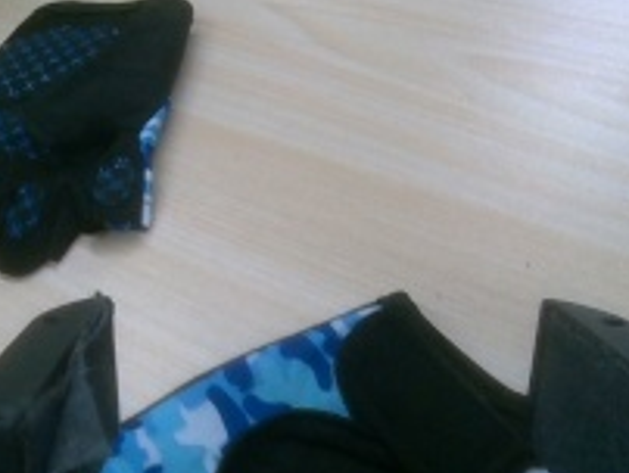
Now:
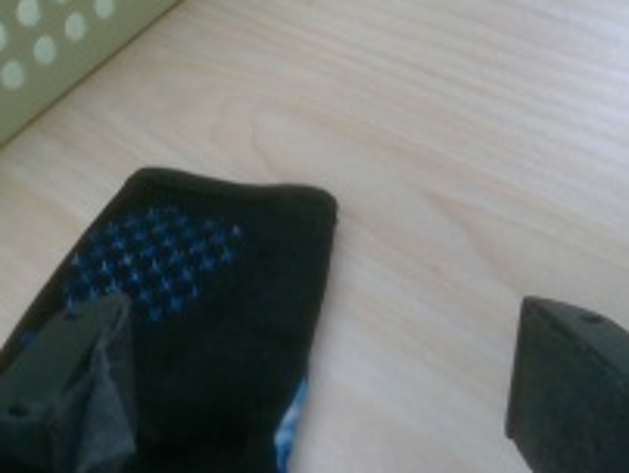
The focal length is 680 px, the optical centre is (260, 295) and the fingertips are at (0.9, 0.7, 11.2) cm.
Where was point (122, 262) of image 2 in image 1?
[29, 60]
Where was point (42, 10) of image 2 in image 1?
out of view
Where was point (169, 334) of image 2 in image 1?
[60, 84]
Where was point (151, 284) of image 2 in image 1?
[50, 69]
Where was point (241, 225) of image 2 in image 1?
[118, 27]
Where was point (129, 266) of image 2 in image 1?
[34, 61]
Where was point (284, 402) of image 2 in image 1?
[149, 114]
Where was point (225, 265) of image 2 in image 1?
[105, 48]
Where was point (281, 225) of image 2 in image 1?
[147, 20]
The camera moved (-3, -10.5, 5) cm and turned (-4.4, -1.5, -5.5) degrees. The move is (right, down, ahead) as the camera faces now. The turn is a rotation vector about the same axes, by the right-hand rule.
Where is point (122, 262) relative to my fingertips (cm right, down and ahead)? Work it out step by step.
Same point in image 1: (29, 60)
Lens distortion: small
With the camera's turn undone = (29, 60) rotated by (4.4, 1.5, 5.5) degrees = (68, -19)
Parallax in y = -19 - 262 = -281 px
Pixels from centre = -19 - 295 = -314 px
Depth = (focal length * move down - pixels from centre * move ahead) / parallax = (680 * (-10.5) - (-314) * 5) / (-281) = (-7140 - (-1570)) / (-281) = -5570 / (-281) = 19.8 cm
Right of the camera = (x - centre x) * depth / focal length = (122 - 260) * 19.8 / 680 = -4.0 cm
Down from the camera = (y - centre y) * depth / focal length = (262 - 295) * 19.8 / 680 = -1.0 cm
Offset = (right, down, depth) - fingertips = (-4.0, -1.0, 19.8) - (0.9, 0.7, 11.2) = (-4.9, -1.7, 8.6) cm
Between the fingers? no
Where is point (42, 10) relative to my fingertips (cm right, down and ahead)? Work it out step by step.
Same point in image 1: out of view, so can't triangulate
Depth: about 22.5 cm
Right of the camera = (x - centre x) * depth / focal length = (42 - 260) * 22.5 / 680 = -7.2 cm
Down from the camera = (y - centre y) * depth / focal length = (10 - 295) * 22.5 / 680 = -9.4 cm
Offset = (right, down, depth) - fingertips = (-7.2, -9.4, 22.5) - (0.9, 0.7, 11.2) = (-8.1, -10.1, 11.3) cm
Between the fingers? no
